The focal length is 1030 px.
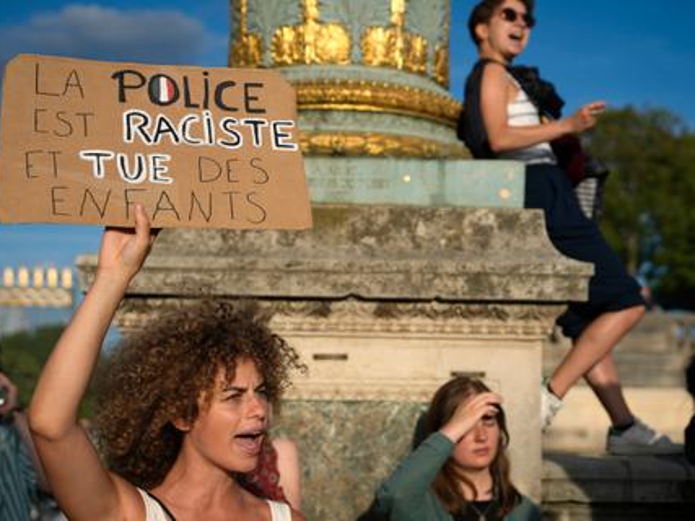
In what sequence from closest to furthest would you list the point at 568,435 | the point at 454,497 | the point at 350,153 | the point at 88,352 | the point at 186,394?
the point at 88,352 < the point at 186,394 < the point at 454,497 < the point at 350,153 < the point at 568,435

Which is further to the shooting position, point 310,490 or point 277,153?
point 310,490

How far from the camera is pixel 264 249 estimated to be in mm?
3923

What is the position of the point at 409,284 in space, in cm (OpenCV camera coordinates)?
(23, 9, 378)

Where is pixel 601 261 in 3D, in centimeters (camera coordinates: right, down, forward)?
(107, 0, 434)

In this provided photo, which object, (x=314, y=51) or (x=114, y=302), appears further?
(x=314, y=51)

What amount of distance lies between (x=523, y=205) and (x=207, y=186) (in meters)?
1.99

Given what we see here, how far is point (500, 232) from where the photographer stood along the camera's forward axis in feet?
13.3

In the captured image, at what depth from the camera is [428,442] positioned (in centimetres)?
342

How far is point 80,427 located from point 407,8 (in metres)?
2.97

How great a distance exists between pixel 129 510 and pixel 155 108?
1007 mm

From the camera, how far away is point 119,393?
2721 millimetres

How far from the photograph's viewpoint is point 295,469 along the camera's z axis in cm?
334

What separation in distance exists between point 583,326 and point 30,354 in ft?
31.4

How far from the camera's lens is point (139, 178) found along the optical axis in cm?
253

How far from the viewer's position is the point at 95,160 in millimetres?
2526

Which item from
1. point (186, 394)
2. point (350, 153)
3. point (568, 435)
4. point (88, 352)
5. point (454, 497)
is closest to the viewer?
point (88, 352)

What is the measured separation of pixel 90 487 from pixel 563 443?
7.56 m

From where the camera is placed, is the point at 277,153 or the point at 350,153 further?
the point at 350,153

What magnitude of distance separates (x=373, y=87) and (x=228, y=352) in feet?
7.09

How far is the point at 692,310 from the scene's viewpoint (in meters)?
43.0

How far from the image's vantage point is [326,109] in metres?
4.52

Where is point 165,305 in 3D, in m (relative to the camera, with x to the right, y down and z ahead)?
(-0.67, 0.16, 3.80)
